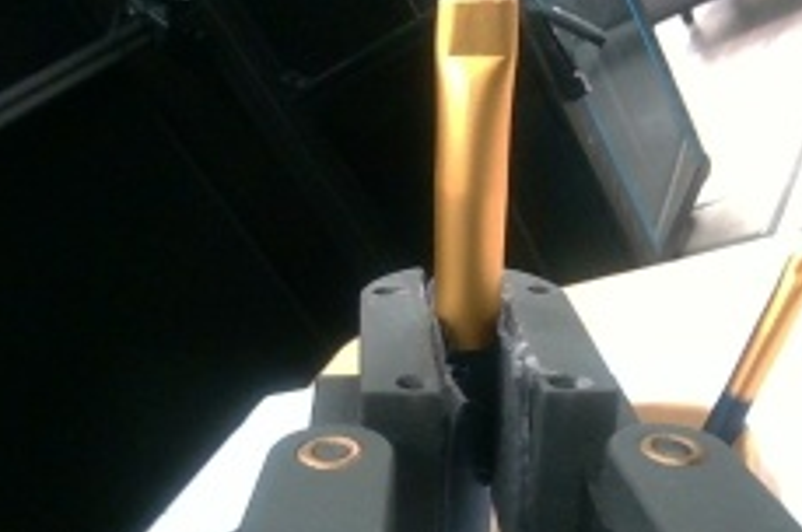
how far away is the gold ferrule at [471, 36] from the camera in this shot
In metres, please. Estimated at 0.10 m.
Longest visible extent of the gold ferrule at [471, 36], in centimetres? Estimated 5 cm.
